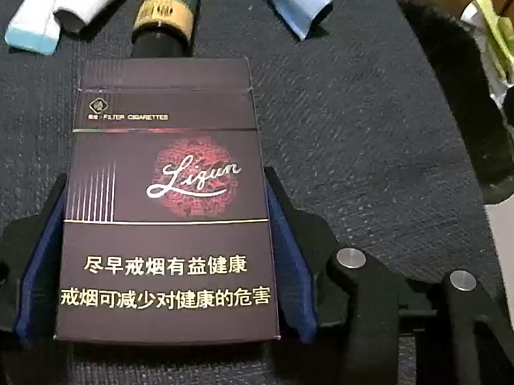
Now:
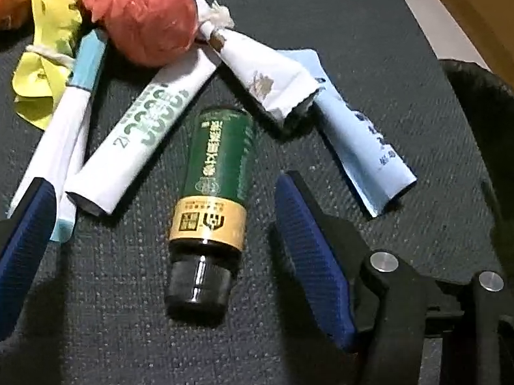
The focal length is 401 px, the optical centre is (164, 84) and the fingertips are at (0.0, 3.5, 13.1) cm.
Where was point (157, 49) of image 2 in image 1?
out of view
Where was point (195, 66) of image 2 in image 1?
out of view
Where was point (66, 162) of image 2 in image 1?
out of view
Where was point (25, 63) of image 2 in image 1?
out of view
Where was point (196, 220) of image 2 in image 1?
[151, 10]
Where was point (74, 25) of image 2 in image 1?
out of view
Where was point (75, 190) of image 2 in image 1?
[60, 9]
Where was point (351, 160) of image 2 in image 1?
out of view
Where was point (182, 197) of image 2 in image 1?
[142, 3]
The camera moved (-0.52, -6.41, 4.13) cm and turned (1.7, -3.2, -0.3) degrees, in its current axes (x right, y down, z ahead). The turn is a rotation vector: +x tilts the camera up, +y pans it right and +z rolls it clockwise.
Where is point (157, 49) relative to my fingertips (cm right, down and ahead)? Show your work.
Same point in image 1: out of view, so can't triangulate
Depth by eye ≈ 15.9 cm
Right of the camera = (x - centre x) × depth / focal length = (157 - 164) × 15.9 / 401 = -0.3 cm
Down from the camera = (y - centre y) × depth / focal length = (49 - 84) × 15.9 / 401 = -1.4 cm
From the fingertips = (right, down, depth) - fingertips = (-0.3, -1.4, 15.9) - (0.0, 3.5, 13.1) = (-0.3, -4.9, 2.8) cm
Between the fingers? no
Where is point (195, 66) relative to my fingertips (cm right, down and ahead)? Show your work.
Same point in image 1: out of view, so can't triangulate
Depth by eye ≈ 16.9 cm
Right of the camera = (x - centre x) × depth / focal length = (195 - 164) × 16.9 / 401 = 1.3 cm
Down from the camera = (y - centre y) × depth / focal length = (66 - 84) × 16.9 / 401 = -0.8 cm
From the fingertips = (right, down, depth) - fingertips = (1.3, -0.8, 16.9) - (0.0, 3.5, 13.1) = (1.3, -4.3, 3.8) cm
Between the fingers? no
